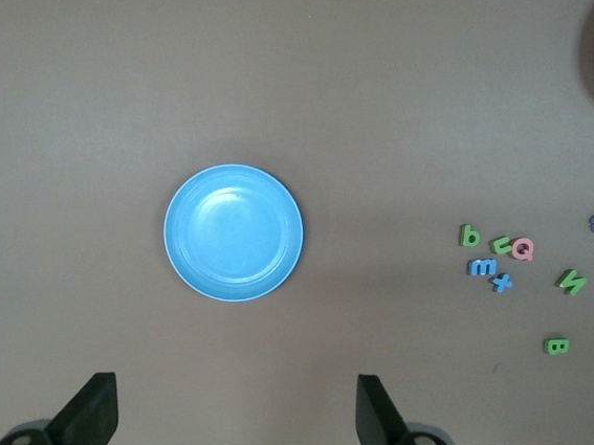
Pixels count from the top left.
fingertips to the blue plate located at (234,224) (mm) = 448
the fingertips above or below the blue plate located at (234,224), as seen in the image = below
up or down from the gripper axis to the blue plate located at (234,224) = up
